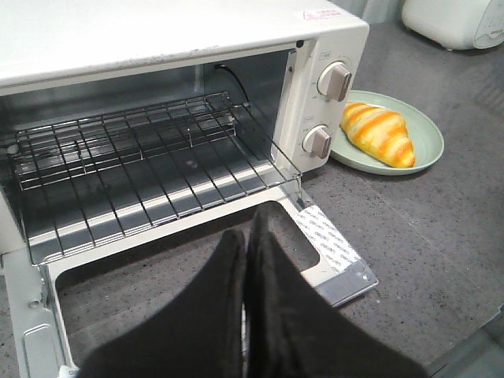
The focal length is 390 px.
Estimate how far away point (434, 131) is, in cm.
57.5
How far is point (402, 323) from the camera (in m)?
0.361
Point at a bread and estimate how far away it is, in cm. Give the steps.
Location: (375, 129)
Opposite edges: (372, 156), (388, 110)
Span in the image = sqrt((388 - 372)^2 + (156 - 110)^2) = 49 px
True span ≈ 6.9 cm
Depth = focal length * true span / span in the image = 390 * 6.9 / 49 = 54.9 cm
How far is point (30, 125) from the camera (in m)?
0.458
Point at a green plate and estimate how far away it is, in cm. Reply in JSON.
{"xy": [426, 137], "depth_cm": 57.6}
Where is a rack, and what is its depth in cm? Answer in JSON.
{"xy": [105, 177], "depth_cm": 43.3}
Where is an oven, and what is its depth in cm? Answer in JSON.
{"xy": [158, 118], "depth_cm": 51.2}
